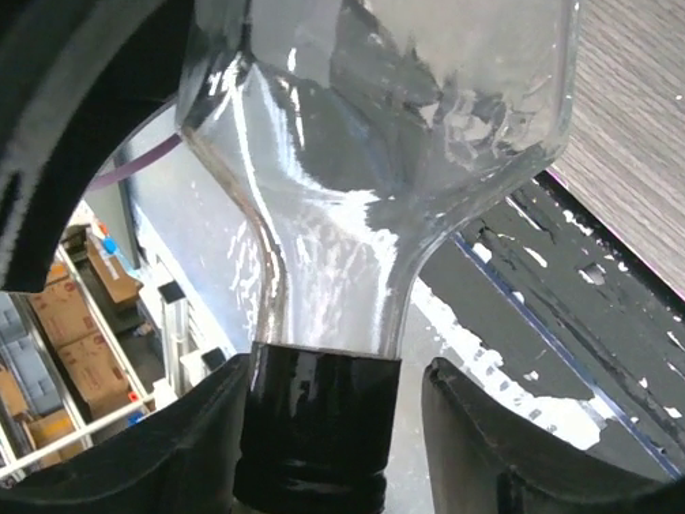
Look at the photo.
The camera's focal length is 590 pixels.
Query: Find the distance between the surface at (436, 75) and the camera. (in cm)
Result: Approx. 10.3cm
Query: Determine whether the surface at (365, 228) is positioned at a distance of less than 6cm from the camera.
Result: No
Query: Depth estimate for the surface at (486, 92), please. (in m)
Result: Approx. 0.106m
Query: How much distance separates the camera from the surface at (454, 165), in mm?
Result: Approx. 108mm
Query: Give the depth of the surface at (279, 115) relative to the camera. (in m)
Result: Approx. 0.102m
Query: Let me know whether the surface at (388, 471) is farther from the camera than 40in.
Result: No
